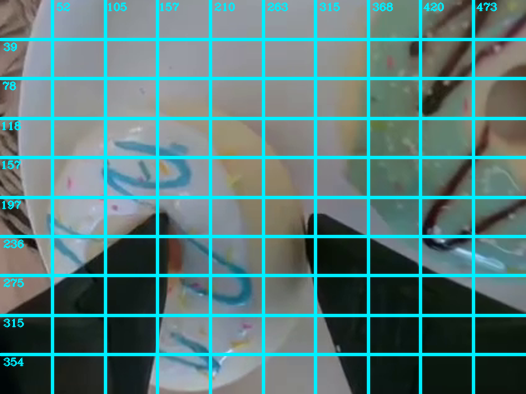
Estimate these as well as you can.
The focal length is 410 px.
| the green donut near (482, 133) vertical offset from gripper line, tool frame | 3.3 cm up |
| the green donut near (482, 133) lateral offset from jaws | 4.7 cm right |
